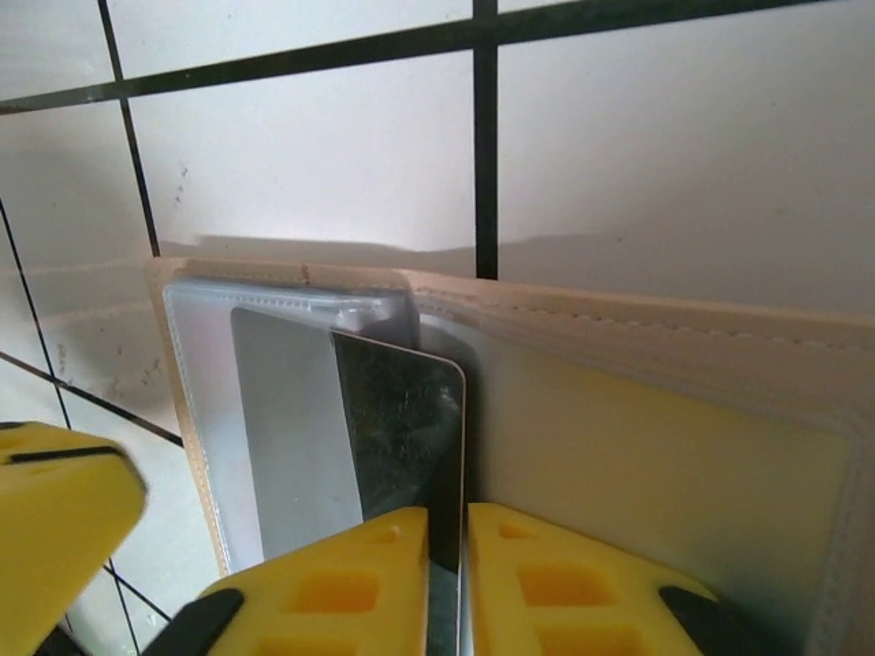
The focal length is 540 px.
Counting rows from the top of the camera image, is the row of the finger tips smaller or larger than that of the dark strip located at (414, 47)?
Larger.
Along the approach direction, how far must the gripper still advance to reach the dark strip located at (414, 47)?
About 0.9 inches.
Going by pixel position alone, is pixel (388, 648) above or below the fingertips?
Below.
